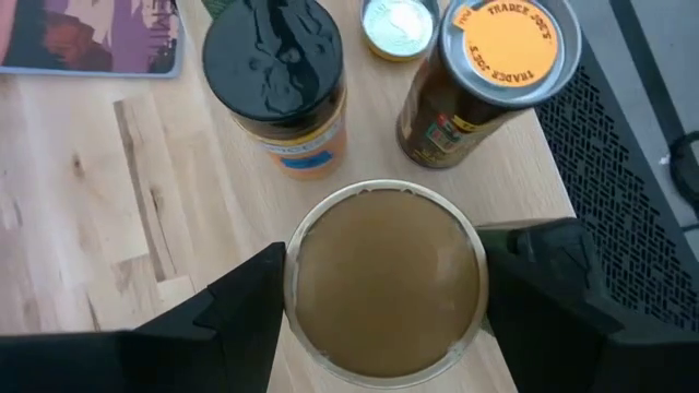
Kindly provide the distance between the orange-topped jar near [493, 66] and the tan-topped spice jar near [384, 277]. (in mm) 80 mm
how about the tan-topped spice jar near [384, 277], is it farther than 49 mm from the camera Yes
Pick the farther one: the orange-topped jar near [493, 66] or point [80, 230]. Point [80, 230]
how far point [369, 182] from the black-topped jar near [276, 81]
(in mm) 43 mm
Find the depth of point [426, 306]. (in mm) 100 mm
